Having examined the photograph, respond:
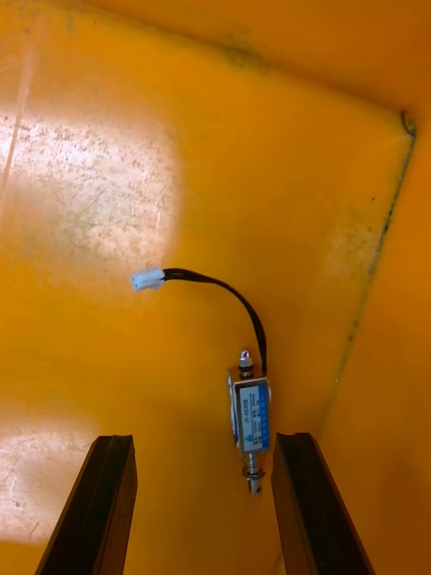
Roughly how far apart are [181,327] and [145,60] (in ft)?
0.341

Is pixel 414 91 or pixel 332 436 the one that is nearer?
pixel 414 91

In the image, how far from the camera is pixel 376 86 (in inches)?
5.17

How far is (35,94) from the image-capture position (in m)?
0.130

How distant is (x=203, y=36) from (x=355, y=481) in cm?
17.3

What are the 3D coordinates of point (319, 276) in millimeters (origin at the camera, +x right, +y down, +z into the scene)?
(47, -1, 147)

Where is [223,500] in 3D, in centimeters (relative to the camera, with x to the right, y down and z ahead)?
(0.7, 9.7, 15.3)

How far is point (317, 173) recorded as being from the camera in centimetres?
14.2

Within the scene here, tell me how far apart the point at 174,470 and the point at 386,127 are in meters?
0.168

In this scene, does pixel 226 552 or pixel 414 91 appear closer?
pixel 414 91

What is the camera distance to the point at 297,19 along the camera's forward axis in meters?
0.110

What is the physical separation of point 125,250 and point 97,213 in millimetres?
18

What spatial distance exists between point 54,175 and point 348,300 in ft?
0.422

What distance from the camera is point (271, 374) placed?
0.149 metres

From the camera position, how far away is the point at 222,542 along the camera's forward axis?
0.507 ft

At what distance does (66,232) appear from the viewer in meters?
0.136

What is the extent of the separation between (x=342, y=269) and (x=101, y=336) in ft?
0.338

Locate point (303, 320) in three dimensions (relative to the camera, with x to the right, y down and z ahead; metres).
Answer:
(0.040, 0.017, 0.148)

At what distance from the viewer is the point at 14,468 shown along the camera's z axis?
14.3 centimetres

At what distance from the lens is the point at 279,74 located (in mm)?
137
